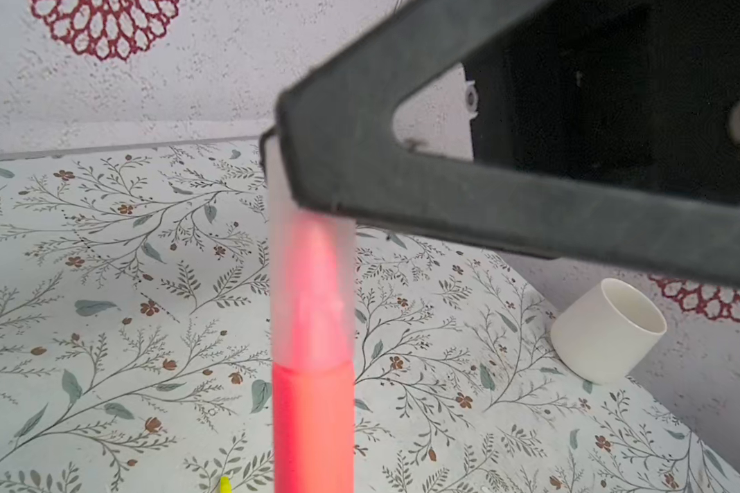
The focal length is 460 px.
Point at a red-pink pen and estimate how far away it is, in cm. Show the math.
Location: (311, 453)
Edge pixels: (273, 445), (354, 444)
Apparent size = sqrt((354 - 273)**2 + (445 - 444)**2) = 81 px
True size ~ 1.5 cm
Depth = focal length * true size / apparent size = 460 * 1.5 / 81 = 8.5 cm
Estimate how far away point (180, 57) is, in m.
0.584
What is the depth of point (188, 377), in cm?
38.5
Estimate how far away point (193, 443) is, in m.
0.350
